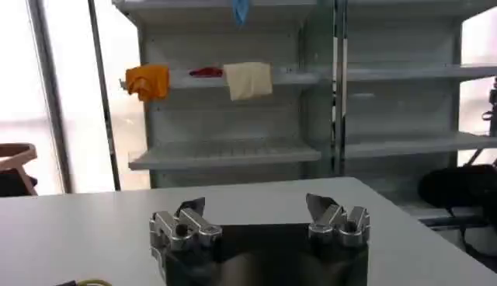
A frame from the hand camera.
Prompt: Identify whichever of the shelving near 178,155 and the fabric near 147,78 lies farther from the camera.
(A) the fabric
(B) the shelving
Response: (B)

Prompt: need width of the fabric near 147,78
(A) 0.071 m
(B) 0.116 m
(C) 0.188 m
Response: (C)

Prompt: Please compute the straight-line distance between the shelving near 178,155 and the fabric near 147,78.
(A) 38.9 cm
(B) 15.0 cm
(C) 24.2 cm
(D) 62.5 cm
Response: (A)

